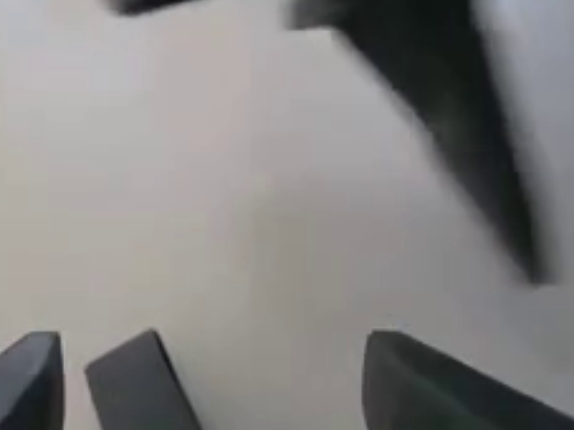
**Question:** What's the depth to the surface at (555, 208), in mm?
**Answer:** 236 mm

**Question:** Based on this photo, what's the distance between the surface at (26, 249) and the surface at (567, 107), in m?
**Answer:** 0.170 m

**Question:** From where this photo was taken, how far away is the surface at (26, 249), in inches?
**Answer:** 9.5 in

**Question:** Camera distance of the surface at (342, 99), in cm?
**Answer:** 28.1 cm

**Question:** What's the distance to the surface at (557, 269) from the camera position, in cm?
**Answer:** 21.9 cm

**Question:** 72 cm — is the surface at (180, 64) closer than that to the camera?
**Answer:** yes

